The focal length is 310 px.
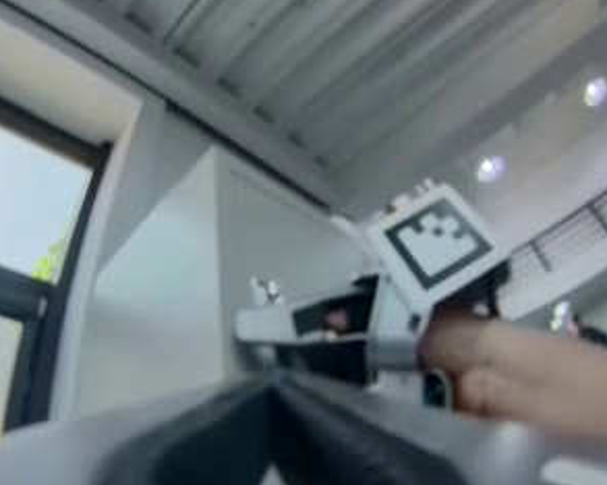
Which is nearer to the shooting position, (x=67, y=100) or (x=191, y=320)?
(x=191, y=320)

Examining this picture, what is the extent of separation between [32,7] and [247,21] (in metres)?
0.826

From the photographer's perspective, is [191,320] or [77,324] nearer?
[191,320]

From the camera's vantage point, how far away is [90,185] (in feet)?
2.986

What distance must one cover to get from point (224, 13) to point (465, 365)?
1392 millimetres

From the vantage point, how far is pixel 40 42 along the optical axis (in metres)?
0.686

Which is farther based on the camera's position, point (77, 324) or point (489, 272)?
point (77, 324)

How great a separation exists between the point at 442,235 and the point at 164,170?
947 millimetres

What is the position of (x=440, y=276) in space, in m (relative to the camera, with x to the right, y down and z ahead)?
(0.076, 0.019, 0.169)

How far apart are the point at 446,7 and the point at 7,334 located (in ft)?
6.801

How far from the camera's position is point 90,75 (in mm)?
833

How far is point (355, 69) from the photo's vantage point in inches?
54.38

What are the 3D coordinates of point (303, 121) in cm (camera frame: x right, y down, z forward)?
(0.8, -64.1, 157.8)

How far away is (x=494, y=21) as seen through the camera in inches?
50.01

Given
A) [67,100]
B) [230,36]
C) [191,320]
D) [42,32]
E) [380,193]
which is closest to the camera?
[191,320]

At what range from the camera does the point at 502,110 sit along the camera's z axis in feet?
4.671

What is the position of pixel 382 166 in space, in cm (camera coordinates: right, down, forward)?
(45.2, -42.5, 173.1)

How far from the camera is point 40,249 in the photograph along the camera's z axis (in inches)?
29.58

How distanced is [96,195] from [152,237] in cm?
72.2

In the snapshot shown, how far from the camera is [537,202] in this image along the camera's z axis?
5.813 meters

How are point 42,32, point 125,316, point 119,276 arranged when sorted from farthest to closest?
point 42,32
point 119,276
point 125,316

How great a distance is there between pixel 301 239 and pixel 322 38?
47.94 inches

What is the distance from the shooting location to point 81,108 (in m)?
0.920
